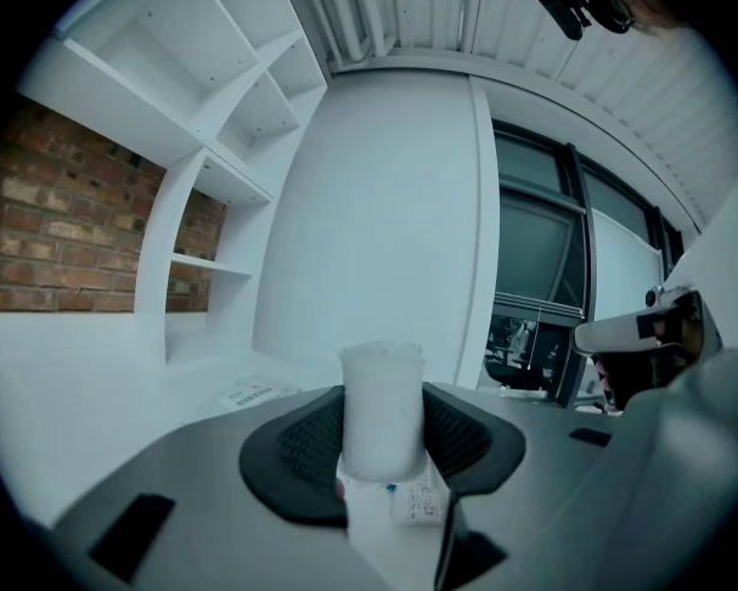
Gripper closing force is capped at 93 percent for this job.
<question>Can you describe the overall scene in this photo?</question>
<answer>A gripper with dark, textured fingers holds a pale, roughly cylindrical object above a light surface. Behind it are white shelves against a brick wall, a plain white panel and dark-framed windows. The ceiling looks corrugated, with pipes running along part of it.</answer>
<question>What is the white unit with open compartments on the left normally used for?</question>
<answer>It is normally used for storing or displaying things.</answer>
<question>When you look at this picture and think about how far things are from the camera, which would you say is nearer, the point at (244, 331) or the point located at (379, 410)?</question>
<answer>the point located at (379, 410)</answer>
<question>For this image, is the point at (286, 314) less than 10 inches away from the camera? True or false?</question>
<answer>false</answer>
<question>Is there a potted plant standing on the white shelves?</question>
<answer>No, there is no potted plant on the shelves.</answer>
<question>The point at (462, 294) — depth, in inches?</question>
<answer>28.0 inches</answer>
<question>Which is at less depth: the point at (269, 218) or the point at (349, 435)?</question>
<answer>the point at (349, 435)</answer>
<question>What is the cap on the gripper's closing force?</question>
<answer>The closing force is capped at 93 percent.</answer>
